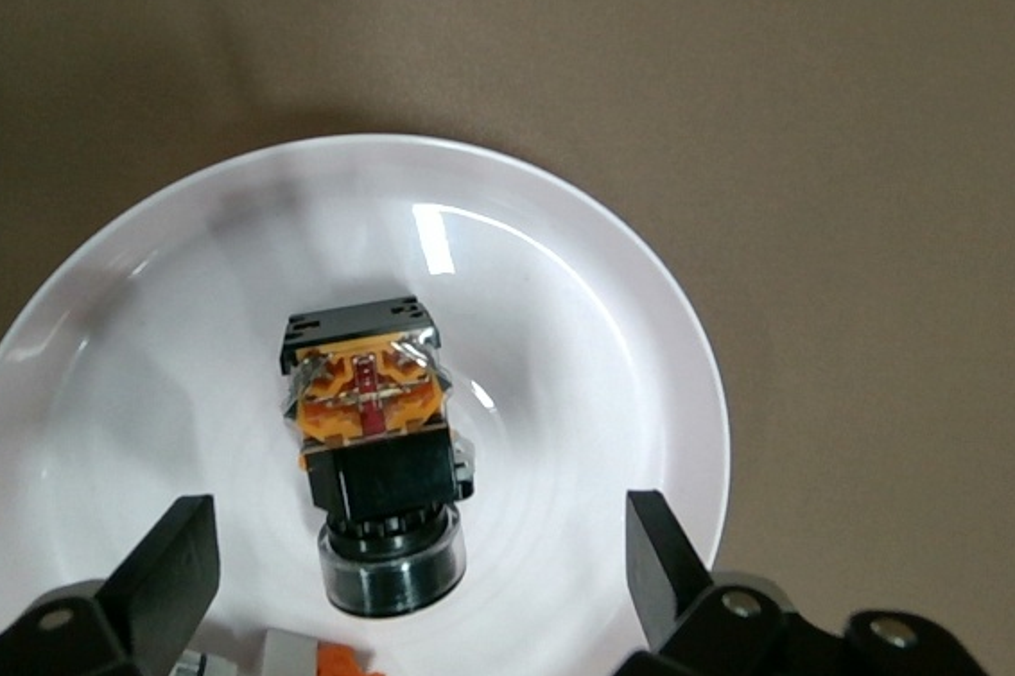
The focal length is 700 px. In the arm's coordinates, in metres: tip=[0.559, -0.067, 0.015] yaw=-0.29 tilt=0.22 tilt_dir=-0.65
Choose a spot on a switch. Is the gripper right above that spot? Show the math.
Switch: at (370, 429)
Spot straight below the gripper: (421, 504)
Error right in the picture ≈ -0.011 m
Error up in the picture ≈ 0.024 m
Picture right, in the arm's axes = (cos(yaw), sin(yaw)) = (cos(-0.29), sin(-0.29)) = (0.958, -0.286)
Picture up, in the arm's axes = (-sin(yaw), cos(yaw)) = (0.286, 0.958)
Move = error right · picture right + error up · picture up = -0.011 · (0.958, -0.286) + 0.024 · (0.286, 0.958) = (-0.004, 0.026) m
Target = tip + move = (0.559, -0.067) + (-0.004, 0.026) = (0.555, -0.041) m
Length of the move = √((-0.004)² + 0.026²) = 0.026 m
Lined up (within 0.02 m)? 0.026 ≥ 0.02, so no
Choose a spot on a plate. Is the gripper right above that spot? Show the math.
Plate: at (607, 321)
Spot straight below the gripper: (421, 504)
Error right in the picture ≈ 0.054 m
Error up in the picture ≈ 0.037 m
Picture right, in the arm's axes = (cos(yaw), sin(yaw)) = (cos(-0.29), sin(-0.29)) = (0.958, -0.286)
Picture up, in the arm's axes = (-sin(yaw), cos(yaw)) = (0.286, 0.958)
Move = error right · picture right + error up · picture up = 0.054 · (0.958, -0.286) + 0.037 · (0.286, 0.958) = (0.062, 0.020) m
Target = tip + move = (0.559, -0.067) + (0.062, 0.020) = (0.621, -0.047) m
Length of the move = √(0.062² + 0.020²) = 0.065 m
Lined up (within 0.02 m)? 0.065 ≥ 0.02, so no
